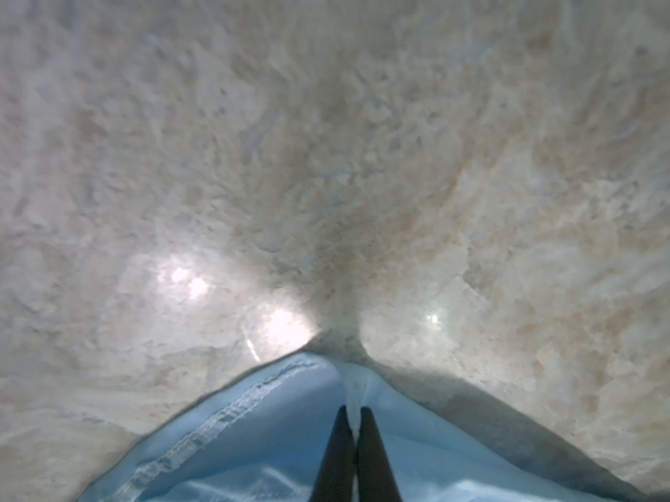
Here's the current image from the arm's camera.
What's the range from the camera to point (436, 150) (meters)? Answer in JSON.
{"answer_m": 0.068}

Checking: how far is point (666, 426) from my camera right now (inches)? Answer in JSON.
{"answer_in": 5.5}

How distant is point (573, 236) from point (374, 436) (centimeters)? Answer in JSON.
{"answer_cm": 8.1}

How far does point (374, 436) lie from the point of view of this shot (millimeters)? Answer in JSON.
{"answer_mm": 76}

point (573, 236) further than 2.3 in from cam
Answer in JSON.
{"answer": true}

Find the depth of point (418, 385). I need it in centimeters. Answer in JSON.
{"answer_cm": 10.7}

